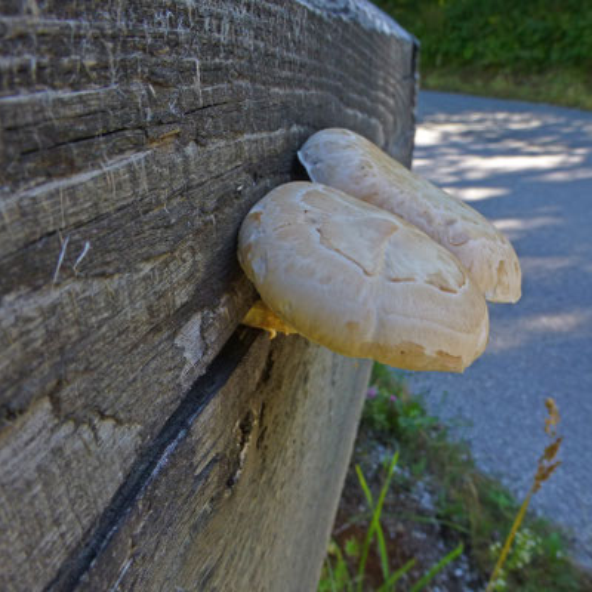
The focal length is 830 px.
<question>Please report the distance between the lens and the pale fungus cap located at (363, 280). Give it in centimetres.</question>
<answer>28.8 cm.</answer>
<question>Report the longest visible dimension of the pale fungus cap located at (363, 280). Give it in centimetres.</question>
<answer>9.5 cm.</answer>
